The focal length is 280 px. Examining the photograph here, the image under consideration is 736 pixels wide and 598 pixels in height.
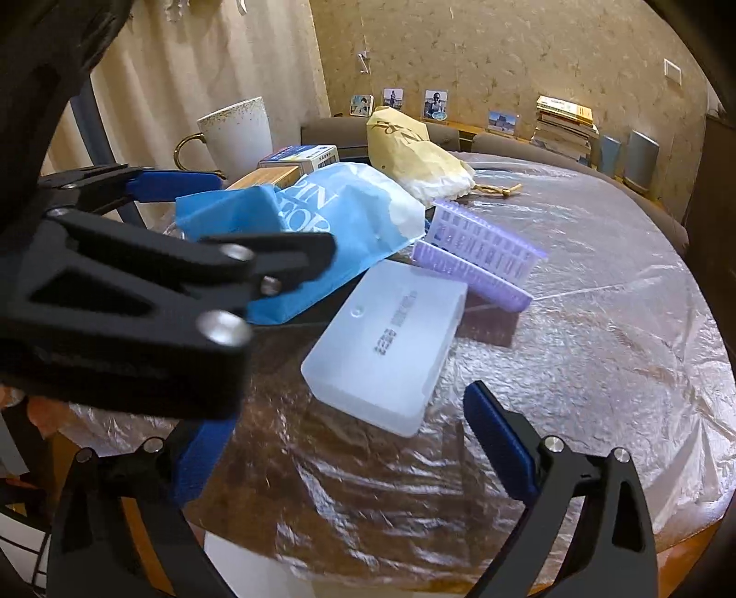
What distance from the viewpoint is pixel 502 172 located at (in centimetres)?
29.2

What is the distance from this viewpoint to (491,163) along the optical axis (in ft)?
1.015

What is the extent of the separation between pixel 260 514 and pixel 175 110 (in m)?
1.461

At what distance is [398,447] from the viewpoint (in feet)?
0.394

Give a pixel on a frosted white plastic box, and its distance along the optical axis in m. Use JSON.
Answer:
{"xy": [386, 354], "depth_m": 0.121}

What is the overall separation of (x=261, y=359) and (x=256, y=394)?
2.3 centimetres

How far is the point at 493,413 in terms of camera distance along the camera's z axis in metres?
0.087

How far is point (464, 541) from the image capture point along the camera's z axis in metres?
0.085

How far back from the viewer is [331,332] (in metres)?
0.130

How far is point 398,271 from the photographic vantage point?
154 millimetres

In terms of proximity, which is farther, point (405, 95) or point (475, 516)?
point (405, 95)

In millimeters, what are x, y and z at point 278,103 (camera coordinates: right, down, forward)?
(-427, -1141, 1220)

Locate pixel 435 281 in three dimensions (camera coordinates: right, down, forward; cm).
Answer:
(4.3, -1.5, 14.7)

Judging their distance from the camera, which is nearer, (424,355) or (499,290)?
(424,355)

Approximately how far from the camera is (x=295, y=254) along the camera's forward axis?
0.081m

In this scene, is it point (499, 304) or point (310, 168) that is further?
point (310, 168)

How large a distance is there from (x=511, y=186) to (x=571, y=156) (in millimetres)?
963

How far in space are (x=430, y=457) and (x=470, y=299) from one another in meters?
0.101
